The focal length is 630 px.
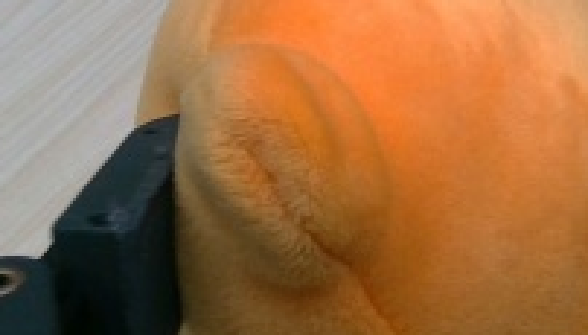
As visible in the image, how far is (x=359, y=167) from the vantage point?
0.072 meters

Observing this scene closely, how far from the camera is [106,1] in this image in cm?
29.8

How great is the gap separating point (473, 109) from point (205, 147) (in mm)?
33

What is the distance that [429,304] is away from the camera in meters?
0.074

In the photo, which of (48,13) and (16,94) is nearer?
(16,94)

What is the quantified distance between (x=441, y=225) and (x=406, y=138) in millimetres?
11

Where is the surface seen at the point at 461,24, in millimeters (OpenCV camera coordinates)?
(21, -18, 76)

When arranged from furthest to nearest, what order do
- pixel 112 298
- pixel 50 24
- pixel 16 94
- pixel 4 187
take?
pixel 50 24 > pixel 16 94 > pixel 4 187 > pixel 112 298

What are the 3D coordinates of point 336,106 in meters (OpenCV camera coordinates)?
(0.005, -0.007, 0.073)

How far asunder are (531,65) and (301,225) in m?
0.036

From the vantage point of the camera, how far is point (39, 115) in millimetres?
252

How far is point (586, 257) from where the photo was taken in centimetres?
7.8

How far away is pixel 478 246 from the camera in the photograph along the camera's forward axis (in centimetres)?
7.5

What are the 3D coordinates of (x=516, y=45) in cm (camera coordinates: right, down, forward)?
(2.8, -1.6, 7.8)

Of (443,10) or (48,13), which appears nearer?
(443,10)

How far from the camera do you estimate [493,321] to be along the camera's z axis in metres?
0.075

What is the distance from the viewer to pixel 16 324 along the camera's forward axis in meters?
0.064

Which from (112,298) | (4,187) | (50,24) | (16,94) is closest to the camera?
(112,298)

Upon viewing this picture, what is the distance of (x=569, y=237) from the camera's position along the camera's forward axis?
0.077 m

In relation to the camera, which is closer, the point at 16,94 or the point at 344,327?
the point at 344,327

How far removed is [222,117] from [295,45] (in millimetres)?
13

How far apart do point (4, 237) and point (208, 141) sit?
165 mm
